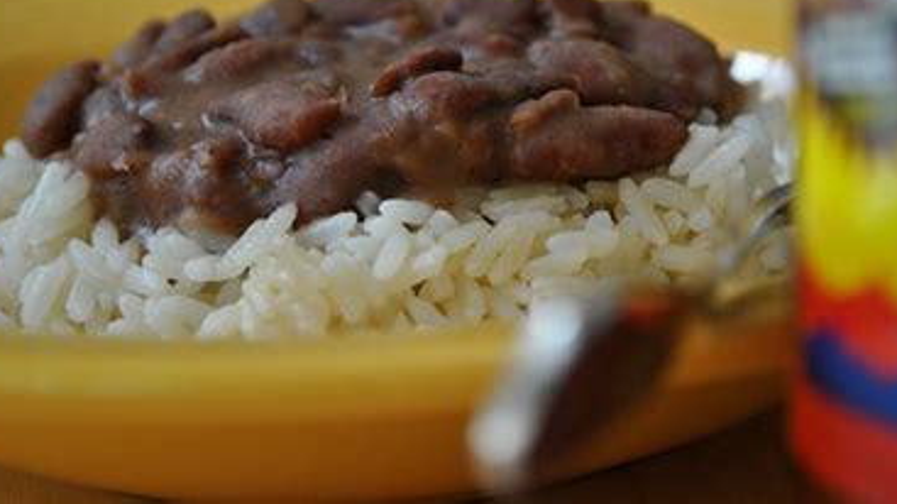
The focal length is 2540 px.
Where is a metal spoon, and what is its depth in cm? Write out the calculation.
Position in the image: (604, 358)
Opposite edges: (472, 458), (793, 196)
Size in pixels = sqrt((793 - 472)**2 + (458 - 196)**2) = 414 px
Actual size ~ 7.5 cm
Depth = focal length * actual size / size in pixels = 2540 * 7.5 / 414 = 46.0 cm
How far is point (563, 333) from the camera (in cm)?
46.0
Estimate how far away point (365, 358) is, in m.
0.530
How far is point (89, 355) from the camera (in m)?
0.538
